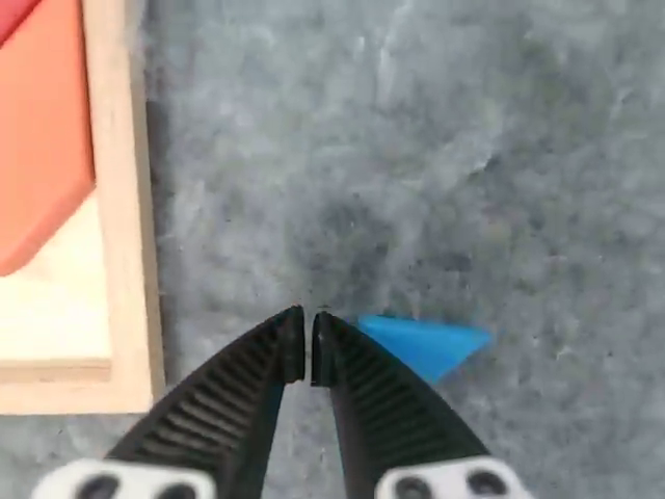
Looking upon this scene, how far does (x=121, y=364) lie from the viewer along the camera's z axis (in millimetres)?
120

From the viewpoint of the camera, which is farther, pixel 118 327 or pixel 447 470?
pixel 118 327

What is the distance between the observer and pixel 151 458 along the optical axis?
0.077 metres

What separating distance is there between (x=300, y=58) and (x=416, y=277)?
65 mm

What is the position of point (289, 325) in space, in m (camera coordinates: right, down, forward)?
(-0.013, 0.019, 0.115)

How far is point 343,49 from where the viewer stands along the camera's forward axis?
0.120 metres

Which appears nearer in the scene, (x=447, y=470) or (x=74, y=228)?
(x=447, y=470)

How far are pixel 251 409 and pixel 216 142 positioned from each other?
69 millimetres

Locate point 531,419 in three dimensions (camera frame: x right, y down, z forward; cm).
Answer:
(5.4, 4.9, 13.5)

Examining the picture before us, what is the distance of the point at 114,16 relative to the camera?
0.357 feet

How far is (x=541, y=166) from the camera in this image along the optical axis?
0.125 m

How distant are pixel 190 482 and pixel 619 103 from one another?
0.431 ft

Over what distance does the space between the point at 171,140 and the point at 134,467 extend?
8.0cm

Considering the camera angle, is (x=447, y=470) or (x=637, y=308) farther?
(x=637, y=308)

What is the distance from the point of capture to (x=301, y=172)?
0.408ft

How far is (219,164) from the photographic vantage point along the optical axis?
0.406ft

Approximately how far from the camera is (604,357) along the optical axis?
0.133 m

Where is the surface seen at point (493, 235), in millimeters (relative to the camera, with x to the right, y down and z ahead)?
(41, -4, 127)

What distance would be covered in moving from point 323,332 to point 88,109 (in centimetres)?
7.8

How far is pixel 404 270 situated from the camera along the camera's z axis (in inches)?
5.05

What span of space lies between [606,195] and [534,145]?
2.4cm
